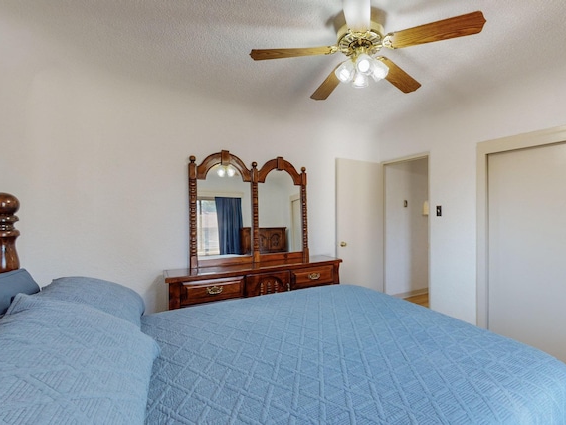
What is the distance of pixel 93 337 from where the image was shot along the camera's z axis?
737 millimetres

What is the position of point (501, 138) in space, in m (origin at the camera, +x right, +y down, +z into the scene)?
(2.05, -0.69, 2.46)

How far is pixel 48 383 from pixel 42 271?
6.56ft

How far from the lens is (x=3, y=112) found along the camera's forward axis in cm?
189

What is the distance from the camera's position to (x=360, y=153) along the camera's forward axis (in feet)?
11.8

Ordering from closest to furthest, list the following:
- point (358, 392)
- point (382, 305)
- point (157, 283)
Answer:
1. point (358, 392)
2. point (382, 305)
3. point (157, 283)

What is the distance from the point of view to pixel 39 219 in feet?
6.64

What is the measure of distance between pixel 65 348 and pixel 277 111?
2.71 m

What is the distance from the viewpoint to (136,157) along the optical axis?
2390 mm

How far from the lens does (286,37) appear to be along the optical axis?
1.75m

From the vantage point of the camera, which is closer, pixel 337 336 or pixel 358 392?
pixel 358 392

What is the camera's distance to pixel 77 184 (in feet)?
7.10

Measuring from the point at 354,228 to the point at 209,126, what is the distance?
6.96 ft

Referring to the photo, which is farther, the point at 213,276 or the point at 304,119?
the point at 304,119

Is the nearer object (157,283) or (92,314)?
(92,314)

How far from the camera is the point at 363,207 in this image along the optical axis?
11.6 feet

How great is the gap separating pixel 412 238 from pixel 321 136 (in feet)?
7.15

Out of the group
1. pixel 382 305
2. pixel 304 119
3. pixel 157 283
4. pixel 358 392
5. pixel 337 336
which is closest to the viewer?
pixel 358 392

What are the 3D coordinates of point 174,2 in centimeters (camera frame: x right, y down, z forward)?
(-59, -115, 149)

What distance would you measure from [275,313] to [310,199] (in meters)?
1.99

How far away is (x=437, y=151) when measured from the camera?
119 inches

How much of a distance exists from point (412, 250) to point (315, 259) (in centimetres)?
197

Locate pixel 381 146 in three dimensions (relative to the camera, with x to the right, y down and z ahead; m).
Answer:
(1.38, -0.92, 3.71)
